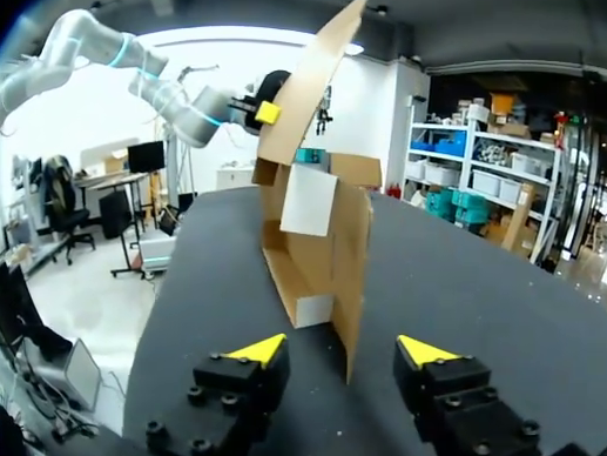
Between the spot at pixel 551,209 and the spot at pixel 263,108, the greater distance from the camera belongs to the spot at pixel 551,209.
Depth comparison of the spot at pixel 240,52 and the spot at pixel 153,209: the farther is the spot at pixel 240,52.
Comparing the spot at pixel 500,80 and the spot at pixel 248,108, the more distant object is the spot at pixel 500,80.
The camera sees the spot at pixel 285,62 at a depth of 279 cm.
A straight line from the spot at pixel 153,209 to the spot at pixel 551,209 would be 394 cm long.
Straight-line distance, the spot at pixel 285,62 to the spot at pixel 263,108: 325 cm.
